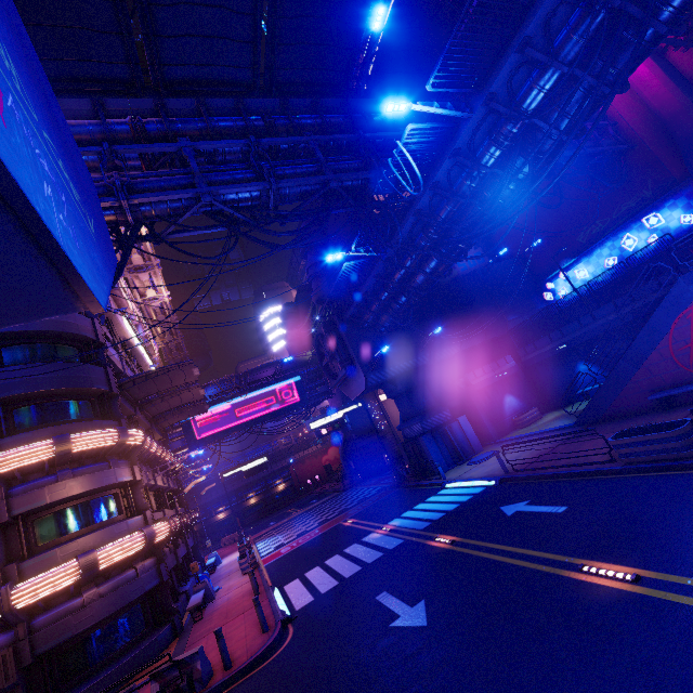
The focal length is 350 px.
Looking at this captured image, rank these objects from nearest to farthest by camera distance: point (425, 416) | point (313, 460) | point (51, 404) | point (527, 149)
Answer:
1. point (527, 149)
2. point (51, 404)
3. point (425, 416)
4. point (313, 460)

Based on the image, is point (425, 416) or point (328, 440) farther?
point (328, 440)

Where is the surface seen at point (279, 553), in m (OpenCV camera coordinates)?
(-4.41, 13.74, 22.95)

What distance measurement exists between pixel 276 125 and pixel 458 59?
7390 millimetres

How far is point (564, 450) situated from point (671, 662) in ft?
39.7

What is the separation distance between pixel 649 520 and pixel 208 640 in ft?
48.8

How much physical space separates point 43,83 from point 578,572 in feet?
47.3

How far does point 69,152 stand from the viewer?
6812mm

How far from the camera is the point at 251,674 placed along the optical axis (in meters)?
9.56

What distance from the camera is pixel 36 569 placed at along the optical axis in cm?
1249

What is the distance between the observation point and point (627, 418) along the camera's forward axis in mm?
16031

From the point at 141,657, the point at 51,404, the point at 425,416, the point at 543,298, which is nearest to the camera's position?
the point at 141,657

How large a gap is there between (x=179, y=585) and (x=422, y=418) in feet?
61.9

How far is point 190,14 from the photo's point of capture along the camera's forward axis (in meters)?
11.6

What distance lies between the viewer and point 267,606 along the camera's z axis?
13.5m

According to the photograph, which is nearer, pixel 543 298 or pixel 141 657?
pixel 141 657

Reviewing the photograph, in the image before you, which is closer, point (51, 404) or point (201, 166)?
point (201, 166)

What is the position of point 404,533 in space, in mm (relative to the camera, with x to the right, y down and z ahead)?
(2563, 8263, 15328)

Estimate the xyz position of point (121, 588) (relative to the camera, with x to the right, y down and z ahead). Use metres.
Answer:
(-8.92, 9.60, 13.75)

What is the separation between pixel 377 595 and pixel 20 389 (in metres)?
16.2

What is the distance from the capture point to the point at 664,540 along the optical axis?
7180 millimetres

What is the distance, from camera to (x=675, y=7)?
8.65 m

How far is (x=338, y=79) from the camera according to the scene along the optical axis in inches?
619
